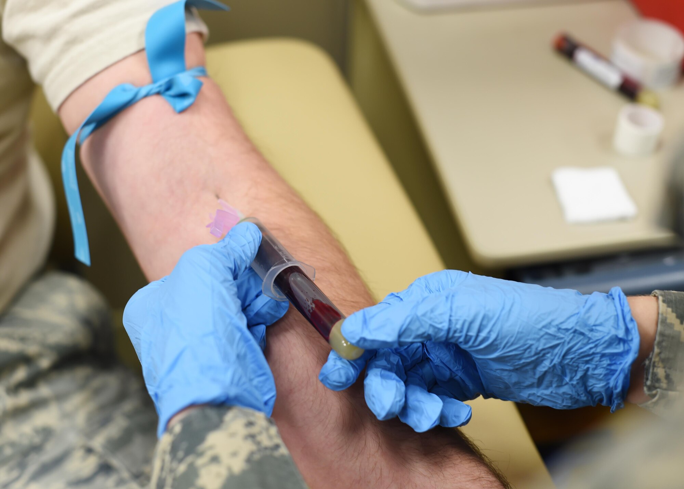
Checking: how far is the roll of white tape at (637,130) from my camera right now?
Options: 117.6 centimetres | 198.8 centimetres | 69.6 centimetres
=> 69.6 centimetres
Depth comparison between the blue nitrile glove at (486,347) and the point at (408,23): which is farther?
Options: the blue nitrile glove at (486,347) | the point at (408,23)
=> the point at (408,23)
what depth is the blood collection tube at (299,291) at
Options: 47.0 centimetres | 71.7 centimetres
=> 47.0 centimetres
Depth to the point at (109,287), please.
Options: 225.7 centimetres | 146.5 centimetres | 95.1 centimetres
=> 95.1 centimetres
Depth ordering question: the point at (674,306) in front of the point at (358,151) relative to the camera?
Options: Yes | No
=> Yes
